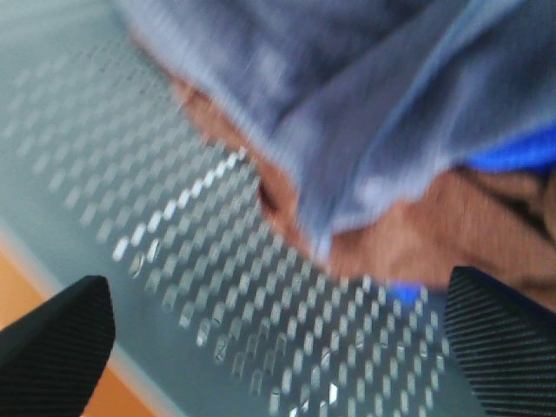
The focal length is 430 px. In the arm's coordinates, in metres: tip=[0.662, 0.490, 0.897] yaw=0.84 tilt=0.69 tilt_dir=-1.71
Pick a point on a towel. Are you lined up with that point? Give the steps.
Towel: pixel (347, 104)
Spot straight below the gripper: (338, 223)
Error right in the image ~ -0.018 m (measured in the arm's xy plane; from this camera angle, the point appears right of the landing spot)
Error up in the image ~ 0.023 m
Image right, in the arm's axes = (cos(yaw), sin(yaw)) = (cos(0.84), sin(0.84)) = (0.667, 0.745)
Image up, in the arm's axes = (-sin(yaw), cos(yaw)) = (-0.745, 0.667)
Move = error right * image right + error up * image up = -0.018 * (0.667, 0.745) + 0.023 * (-0.745, 0.667) = (-0.029, 0.002) m
Target = tip + move = (0.662, 0.490) + (-0.029, 0.002) = (0.633, 0.492) m
Length of the move = sqrt((-0.029)**2 + 0.002**2) = 0.029 m
Lined up (within 0.02 m)? 0.029 >= 0.02, so no
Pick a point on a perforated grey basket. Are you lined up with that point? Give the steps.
Perforated grey basket: pixel (217, 287)
Spot straight below the gripper: (338, 223)
Error right in the image ~ -0.058 m
Error up in the image ~ -0.082 m
Image right, in the arm's axes = (cos(yaw), sin(yaw)) = (cos(0.84), sin(0.84)) = (0.667, 0.745)
Image up, in the arm's axes = (-sin(yaw), cos(yaw)) = (-0.745, 0.667)
Move = error right * image right + error up * image up = -0.058 * (0.667, 0.745) + (-0.082) * (-0.745, 0.667) = (0.022, -0.098) m
Target = tip + move = (0.662, 0.490) + (0.022, -0.098) = (0.684, 0.392) m
Length of the move = sqrt(0.022**2 + (-0.098)**2) = 0.100 m
Lined up (within 0.02 m)? 0.100 >= 0.02, so no
